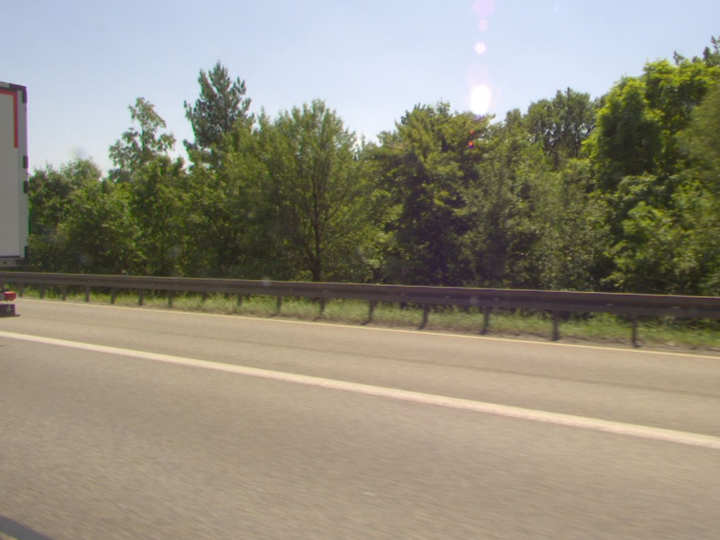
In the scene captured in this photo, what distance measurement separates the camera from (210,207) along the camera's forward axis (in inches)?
955

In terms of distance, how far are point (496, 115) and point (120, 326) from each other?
51.8 ft

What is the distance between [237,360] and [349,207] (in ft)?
51.5

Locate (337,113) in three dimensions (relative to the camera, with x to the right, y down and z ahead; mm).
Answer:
(-816, -5671, 23144)

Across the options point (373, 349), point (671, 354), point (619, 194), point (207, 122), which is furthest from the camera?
point (207, 122)

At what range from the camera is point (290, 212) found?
81.1 feet

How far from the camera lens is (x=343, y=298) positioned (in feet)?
41.2

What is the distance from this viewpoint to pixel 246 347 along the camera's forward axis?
9.61 meters

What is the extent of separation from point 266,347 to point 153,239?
22.4 m

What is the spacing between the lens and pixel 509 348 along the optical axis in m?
8.76

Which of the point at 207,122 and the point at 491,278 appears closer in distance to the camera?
the point at 491,278

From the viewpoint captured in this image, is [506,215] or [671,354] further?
[506,215]

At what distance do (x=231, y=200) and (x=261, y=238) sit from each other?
1935mm

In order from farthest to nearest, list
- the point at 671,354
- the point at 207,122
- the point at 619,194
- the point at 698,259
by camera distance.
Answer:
the point at 207,122
the point at 619,194
the point at 698,259
the point at 671,354

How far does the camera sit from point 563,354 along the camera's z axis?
8143mm

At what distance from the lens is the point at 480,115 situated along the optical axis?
2273 centimetres

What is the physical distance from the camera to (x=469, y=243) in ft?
65.1

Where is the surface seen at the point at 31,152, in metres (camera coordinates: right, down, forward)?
(-4.96, -1.75, 10.17)

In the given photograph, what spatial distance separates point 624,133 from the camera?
20.2 meters

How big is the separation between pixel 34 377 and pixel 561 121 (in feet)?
136

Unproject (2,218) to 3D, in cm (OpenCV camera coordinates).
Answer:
(-520, -74, 989)

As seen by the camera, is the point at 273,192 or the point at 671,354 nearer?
the point at 671,354

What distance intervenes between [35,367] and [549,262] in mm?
14721
